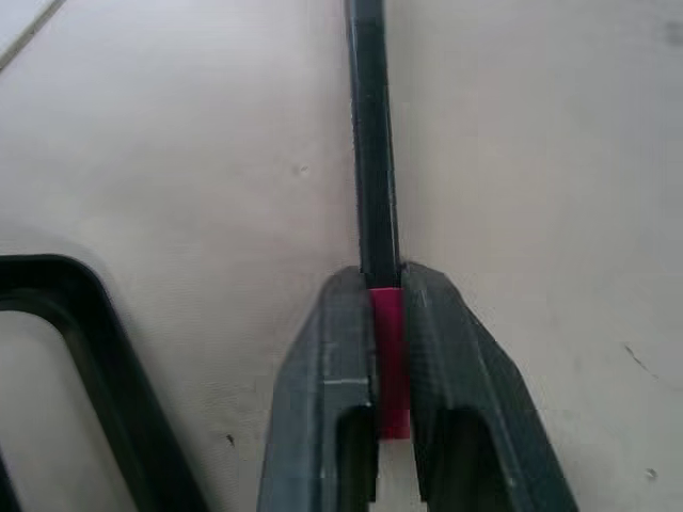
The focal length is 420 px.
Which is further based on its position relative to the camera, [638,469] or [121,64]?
[121,64]

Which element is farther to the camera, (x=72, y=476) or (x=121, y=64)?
(x=121, y=64)

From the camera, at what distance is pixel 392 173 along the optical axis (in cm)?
9.9

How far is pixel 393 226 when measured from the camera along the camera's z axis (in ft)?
0.32

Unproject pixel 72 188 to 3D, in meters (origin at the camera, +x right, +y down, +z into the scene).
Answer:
(-0.068, -0.018, 0.105)

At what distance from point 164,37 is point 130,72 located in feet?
0.04

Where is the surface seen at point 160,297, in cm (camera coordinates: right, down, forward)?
(-4.3, 0.9, 10.0)

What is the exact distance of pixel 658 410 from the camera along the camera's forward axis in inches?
3.68

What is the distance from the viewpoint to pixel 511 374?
0.07 m

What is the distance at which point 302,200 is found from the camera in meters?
0.10

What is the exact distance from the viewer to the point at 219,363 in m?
0.10

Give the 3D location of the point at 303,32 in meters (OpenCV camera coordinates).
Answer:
(-0.010, -0.060, 0.112)

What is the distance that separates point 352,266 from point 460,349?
0.125 ft

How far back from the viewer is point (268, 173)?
0.344ft

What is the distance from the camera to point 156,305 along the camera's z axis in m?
0.10

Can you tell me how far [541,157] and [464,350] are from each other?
2.47 inches

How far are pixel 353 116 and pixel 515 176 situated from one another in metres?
0.04

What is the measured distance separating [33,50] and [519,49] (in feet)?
0.44

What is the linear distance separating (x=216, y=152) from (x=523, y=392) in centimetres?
8.7

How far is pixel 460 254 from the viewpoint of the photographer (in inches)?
3.91
